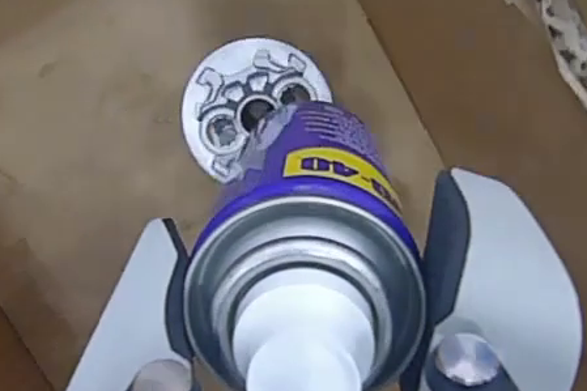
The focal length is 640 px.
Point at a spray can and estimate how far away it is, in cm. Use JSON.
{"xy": [301, 289], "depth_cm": 9.7}
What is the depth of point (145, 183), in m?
0.291
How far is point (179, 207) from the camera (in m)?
0.292
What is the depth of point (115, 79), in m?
0.287
